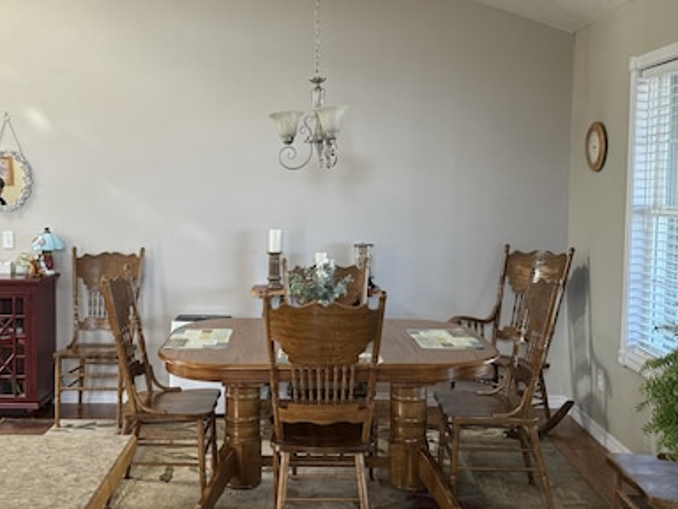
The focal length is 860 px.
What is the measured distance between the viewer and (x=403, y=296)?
18.1 ft

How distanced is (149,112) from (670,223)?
3085mm

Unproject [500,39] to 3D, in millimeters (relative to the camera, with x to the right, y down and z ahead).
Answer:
(1003, -1340, 5420)

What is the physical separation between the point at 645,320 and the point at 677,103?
1.09m

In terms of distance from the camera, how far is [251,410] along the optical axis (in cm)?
398

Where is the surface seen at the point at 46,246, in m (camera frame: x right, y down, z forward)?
(-1.82, -0.05, 5.22)

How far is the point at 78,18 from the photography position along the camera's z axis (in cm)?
529

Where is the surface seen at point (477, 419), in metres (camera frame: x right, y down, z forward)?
(0.59, 0.71, 3.75)

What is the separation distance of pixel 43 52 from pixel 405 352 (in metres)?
3.15

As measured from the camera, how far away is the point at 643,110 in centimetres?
446

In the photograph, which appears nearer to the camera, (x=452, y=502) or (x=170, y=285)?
(x=452, y=502)

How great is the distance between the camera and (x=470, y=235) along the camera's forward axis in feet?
18.1

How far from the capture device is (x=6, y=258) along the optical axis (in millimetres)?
5397

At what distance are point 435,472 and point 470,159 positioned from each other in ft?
7.46

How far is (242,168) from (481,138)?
1.51 metres

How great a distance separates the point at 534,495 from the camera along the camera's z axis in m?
4.08

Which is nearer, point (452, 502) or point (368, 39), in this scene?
point (452, 502)

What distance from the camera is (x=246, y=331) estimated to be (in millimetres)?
4176

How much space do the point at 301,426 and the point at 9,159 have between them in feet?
9.65

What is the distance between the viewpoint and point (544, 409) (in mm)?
5210
